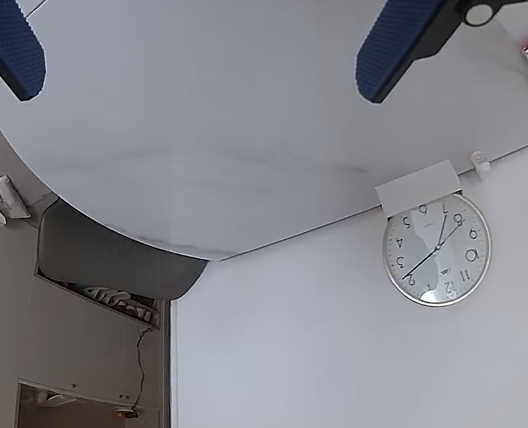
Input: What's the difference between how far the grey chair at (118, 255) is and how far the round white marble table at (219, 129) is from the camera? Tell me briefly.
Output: About 0.28 meters.
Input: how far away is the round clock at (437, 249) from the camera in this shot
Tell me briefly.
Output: Somewhere near 0.80 meters.
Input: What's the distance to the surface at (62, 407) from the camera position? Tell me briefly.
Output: About 1.96 meters from the camera.
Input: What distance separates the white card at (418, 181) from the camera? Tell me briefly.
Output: Maybe 0.83 meters.
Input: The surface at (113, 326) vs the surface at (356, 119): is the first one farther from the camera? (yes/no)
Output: yes
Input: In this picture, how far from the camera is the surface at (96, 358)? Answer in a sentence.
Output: It's 2.14 meters away.
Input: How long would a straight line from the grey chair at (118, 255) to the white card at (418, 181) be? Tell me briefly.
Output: Best guess: 0.76 meters.
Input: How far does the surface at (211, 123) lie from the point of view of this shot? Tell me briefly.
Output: Maybe 0.66 meters.
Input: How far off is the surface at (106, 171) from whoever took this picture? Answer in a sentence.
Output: It's 0.72 meters away.
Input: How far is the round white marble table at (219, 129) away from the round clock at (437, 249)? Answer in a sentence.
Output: It's about 0.54 meters.
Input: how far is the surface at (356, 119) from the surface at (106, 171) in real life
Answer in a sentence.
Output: That's roughly 0.49 meters.
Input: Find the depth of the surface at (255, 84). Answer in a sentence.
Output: The camera is 0.60 meters from the surface at (255, 84).
